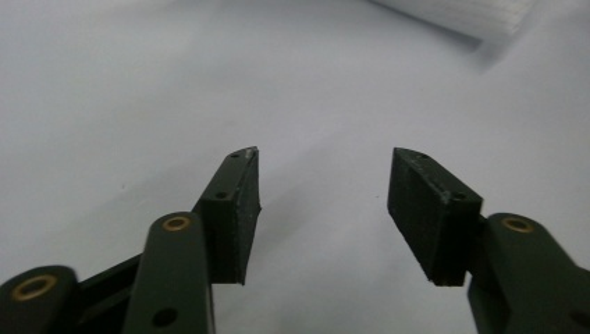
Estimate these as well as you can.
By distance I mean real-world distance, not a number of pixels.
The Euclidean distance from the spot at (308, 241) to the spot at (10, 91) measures 16.0 cm.
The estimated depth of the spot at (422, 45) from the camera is 19.1 cm.
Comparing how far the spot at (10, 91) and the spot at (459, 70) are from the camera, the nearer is the spot at (10, 91).
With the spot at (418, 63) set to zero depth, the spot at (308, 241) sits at -5.2 cm.
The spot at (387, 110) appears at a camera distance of 16.8 cm.
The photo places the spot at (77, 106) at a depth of 14.7 cm.
